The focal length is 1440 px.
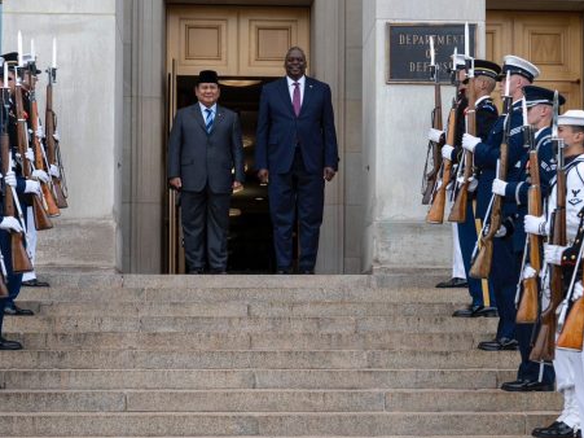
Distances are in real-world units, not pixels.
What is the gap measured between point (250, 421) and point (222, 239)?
488cm

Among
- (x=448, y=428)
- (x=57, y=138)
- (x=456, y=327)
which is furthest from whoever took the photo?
(x=57, y=138)

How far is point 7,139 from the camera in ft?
36.6

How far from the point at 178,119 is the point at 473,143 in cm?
383

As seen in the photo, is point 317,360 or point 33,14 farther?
point 33,14

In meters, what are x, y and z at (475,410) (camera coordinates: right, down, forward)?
(1.28, 1.33, 10.08)

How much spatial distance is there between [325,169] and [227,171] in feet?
3.26

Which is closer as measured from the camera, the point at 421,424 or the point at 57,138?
the point at 421,424

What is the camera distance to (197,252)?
14.4 metres

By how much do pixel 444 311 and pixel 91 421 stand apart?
3.61 meters

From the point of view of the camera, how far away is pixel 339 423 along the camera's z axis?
9711mm

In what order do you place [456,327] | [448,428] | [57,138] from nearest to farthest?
[448,428] < [456,327] < [57,138]

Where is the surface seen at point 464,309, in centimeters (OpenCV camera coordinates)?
(141, 74, 1187)

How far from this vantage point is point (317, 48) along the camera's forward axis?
1803 cm

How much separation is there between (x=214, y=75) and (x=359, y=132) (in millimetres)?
3552

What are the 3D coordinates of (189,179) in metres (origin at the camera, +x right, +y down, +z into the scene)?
(-1.03, -0.40, 14.42)

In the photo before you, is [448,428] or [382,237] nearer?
[448,428]

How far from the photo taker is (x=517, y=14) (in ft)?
62.3

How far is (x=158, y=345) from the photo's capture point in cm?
1097

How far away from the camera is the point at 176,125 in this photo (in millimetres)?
14578

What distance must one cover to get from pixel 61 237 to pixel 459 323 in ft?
13.8

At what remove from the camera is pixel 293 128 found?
565 inches

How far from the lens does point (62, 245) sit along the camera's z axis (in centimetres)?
1374
